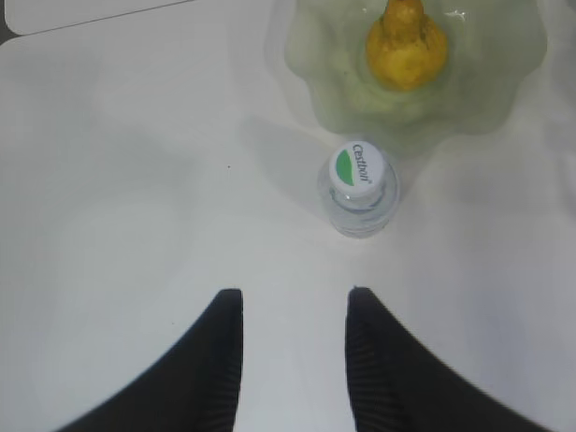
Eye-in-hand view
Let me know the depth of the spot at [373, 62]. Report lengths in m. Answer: Looks like 0.415 meters.
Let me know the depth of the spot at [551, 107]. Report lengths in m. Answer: Looks like 0.422 meters.
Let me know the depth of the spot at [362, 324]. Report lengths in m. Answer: Looks like 0.098 meters.
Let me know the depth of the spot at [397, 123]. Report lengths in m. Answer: Looks like 0.440 meters.
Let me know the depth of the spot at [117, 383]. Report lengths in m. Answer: Looks like 0.447 meters.
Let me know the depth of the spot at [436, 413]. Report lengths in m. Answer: Looks like 0.068 meters.
